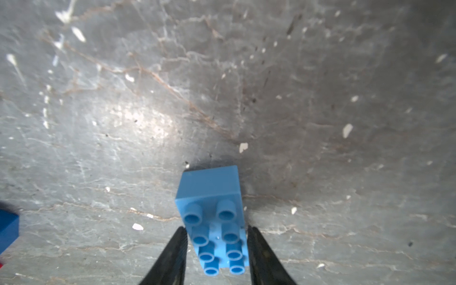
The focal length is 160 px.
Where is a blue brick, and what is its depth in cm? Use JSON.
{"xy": [208, 196], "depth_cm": 7.5}
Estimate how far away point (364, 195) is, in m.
0.101
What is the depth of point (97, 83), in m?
0.069
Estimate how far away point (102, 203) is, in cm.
10.7
